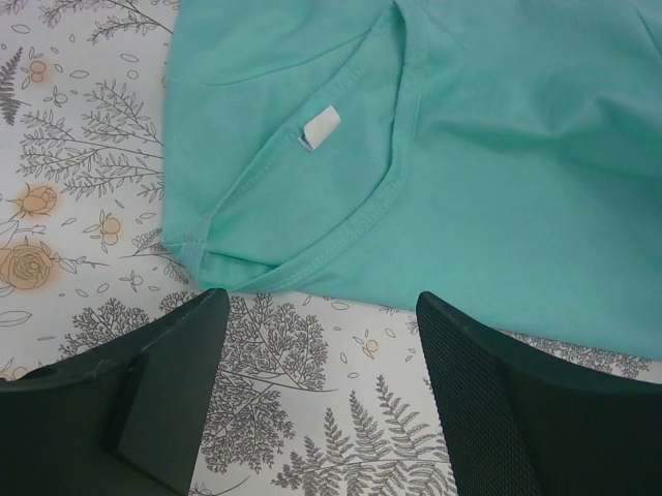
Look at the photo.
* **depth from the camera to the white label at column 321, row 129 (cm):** 26.3
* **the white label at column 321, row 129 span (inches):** 1.2
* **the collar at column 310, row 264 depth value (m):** 0.253
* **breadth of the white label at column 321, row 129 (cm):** 1.6
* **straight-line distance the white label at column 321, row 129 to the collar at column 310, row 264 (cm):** 8.8
